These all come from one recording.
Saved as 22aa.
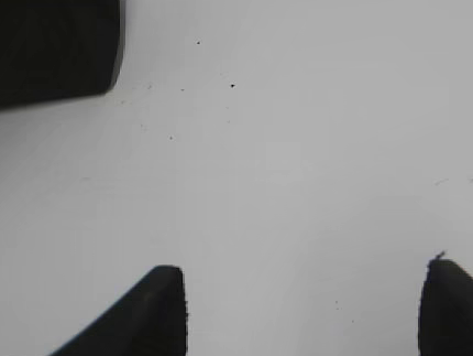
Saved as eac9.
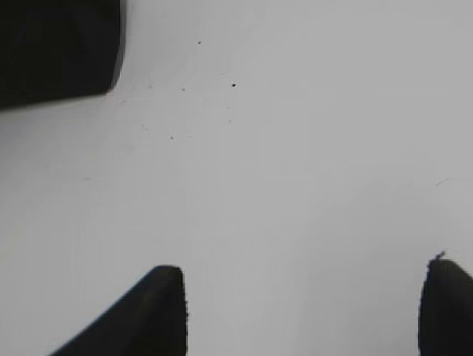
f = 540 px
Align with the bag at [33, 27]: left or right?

left

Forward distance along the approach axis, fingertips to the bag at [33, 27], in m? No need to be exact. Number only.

0.32

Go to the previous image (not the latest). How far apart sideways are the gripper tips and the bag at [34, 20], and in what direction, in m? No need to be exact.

0.19 to the left

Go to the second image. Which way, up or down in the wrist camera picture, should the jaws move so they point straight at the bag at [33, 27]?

up

